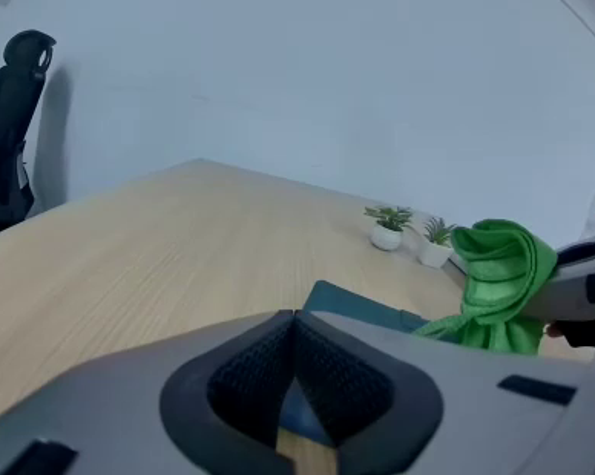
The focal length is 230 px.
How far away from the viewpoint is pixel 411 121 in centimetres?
76.3

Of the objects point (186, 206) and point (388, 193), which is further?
point (388, 193)

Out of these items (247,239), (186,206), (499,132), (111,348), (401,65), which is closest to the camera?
(111,348)

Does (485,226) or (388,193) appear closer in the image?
(485,226)

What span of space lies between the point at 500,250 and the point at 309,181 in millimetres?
776

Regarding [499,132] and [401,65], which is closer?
[401,65]

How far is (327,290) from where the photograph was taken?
9.65 inches

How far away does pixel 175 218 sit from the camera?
34.3 centimetres

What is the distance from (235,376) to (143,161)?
1.073 metres

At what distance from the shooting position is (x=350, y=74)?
697mm

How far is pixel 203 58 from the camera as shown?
0.673 meters

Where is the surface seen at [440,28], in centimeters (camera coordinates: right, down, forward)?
(58.1, -78.8, 59.6)

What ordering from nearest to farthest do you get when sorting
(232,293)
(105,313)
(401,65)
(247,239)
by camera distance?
(105,313)
(232,293)
(247,239)
(401,65)

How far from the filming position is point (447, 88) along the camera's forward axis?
0.700 m

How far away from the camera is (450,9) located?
55.5 centimetres

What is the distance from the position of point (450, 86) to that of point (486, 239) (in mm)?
927

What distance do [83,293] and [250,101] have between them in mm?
800

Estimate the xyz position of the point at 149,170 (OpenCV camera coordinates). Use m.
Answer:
(-0.641, -0.269, 0.866)

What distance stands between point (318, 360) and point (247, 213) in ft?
1.216

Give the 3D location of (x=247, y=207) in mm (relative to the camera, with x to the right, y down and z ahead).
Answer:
(-101, -59, 460)

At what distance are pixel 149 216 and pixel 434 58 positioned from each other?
41.61 inches

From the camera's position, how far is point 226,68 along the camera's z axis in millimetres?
691

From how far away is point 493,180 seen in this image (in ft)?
2.780
